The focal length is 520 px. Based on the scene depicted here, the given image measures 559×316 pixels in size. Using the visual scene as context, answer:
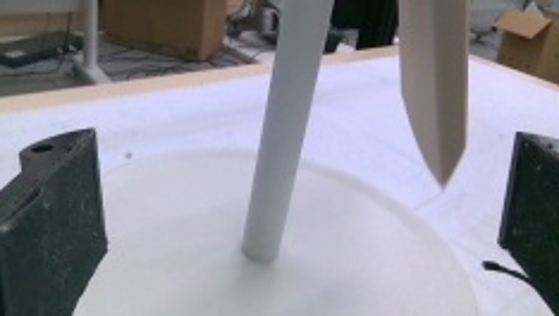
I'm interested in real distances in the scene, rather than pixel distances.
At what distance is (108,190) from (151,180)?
2.6 cm

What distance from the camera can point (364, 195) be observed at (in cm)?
32.6

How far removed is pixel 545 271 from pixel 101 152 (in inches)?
11.95

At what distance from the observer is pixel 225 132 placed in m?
0.397

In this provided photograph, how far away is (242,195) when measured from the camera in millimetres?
303

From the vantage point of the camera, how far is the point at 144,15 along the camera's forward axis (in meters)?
2.393

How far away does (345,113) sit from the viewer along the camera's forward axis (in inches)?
18.37

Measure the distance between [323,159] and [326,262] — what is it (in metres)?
0.132

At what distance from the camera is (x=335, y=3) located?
10.829 feet

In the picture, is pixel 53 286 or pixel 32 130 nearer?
pixel 53 286

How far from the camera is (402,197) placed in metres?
0.353

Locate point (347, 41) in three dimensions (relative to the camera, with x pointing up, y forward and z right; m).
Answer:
(0.659, 2.945, 0.382)

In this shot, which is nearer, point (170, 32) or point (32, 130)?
point (32, 130)

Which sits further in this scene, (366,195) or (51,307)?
(366,195)

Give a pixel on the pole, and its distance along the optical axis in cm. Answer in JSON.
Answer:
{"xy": [295, 51], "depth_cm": 20.5}

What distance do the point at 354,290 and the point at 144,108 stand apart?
0.786ft

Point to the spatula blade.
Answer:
(435,27)

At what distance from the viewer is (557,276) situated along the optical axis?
0.091 metres

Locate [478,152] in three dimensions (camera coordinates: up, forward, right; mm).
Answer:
(5, 438, 164)
